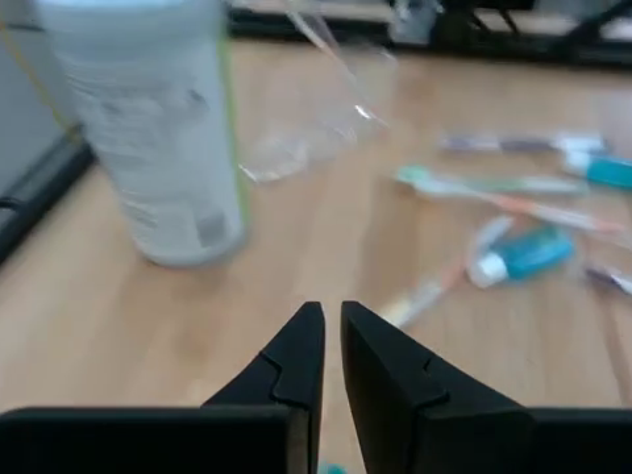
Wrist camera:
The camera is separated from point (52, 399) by 0.278 m.
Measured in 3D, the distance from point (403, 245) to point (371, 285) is 0.054 m.
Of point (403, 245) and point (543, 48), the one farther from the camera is point (543, 48).
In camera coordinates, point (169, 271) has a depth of 0.357 m.
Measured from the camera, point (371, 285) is 0.351 m away.
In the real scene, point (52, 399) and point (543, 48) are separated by 0.685 m, point to point.
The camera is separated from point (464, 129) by 0.503 m.
